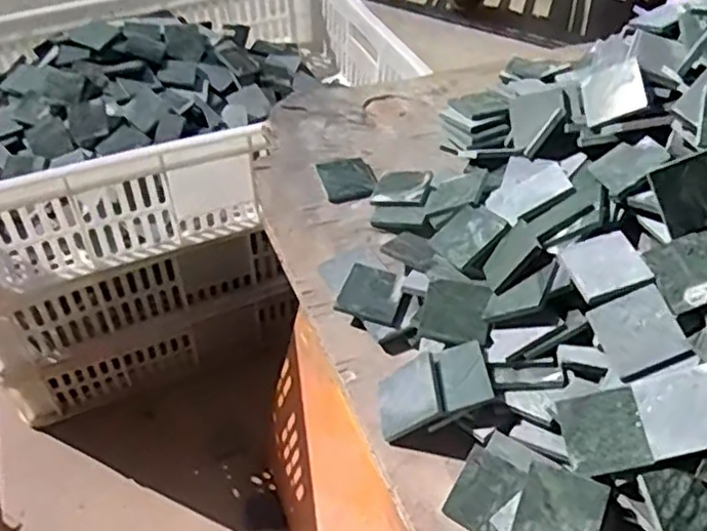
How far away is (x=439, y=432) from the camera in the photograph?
1.608 ft

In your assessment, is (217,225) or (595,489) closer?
(595,489)

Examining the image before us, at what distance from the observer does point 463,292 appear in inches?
20.73

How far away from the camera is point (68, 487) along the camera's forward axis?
94.1 centimetres

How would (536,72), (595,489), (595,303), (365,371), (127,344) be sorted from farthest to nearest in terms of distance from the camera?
(127,344) > (536,72) > (365,371) > (595,303) > (595,489)

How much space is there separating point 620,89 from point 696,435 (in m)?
0.313

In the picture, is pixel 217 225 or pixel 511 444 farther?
pixel 217 225

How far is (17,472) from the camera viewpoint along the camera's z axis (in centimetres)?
93.9

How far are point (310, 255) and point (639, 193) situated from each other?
0.891 ft

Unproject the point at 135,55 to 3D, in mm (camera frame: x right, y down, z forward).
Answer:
(-277, -268, 895)

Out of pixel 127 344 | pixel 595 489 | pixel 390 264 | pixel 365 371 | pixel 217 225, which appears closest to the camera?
pixel 595 489

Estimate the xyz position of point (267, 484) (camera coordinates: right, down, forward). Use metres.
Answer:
(-0.120, 0.309, 0.989)

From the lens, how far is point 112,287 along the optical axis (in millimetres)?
858

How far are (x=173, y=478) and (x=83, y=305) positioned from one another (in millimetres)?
295

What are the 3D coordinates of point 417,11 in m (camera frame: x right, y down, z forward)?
(0.166, -0.657, 1.776)

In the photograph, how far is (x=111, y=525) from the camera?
0.931m

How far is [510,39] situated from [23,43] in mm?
1315

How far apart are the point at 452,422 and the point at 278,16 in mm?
791

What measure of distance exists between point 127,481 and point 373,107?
61.1 centimetres

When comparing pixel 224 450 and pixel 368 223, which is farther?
pixel 224 450

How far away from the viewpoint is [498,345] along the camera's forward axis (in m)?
0.511

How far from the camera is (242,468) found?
3.299 feet

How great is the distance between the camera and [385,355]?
0.533m
